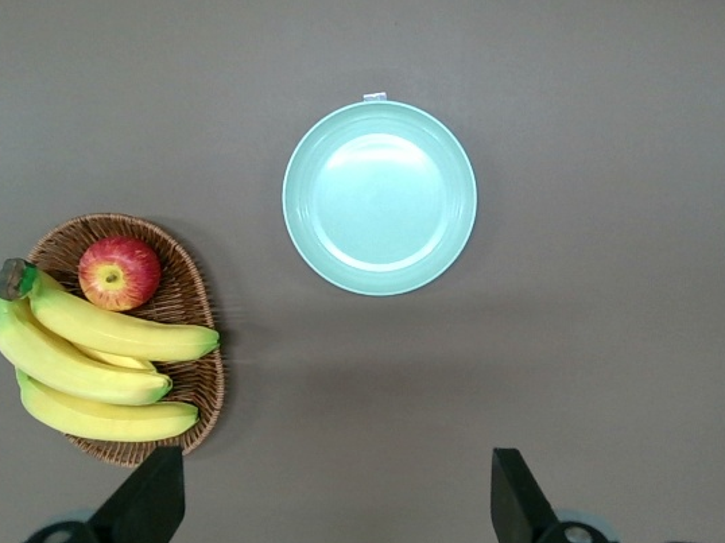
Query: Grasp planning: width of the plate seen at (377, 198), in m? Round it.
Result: 0.20 metres
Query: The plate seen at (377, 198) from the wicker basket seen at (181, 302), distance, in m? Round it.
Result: It comes to 0.24 metres.
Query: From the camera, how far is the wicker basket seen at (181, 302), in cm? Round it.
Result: Roughly 56 centimetres from the viewpoint.
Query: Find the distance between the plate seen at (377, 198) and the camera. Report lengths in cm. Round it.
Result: Depth: 55 centimetres.
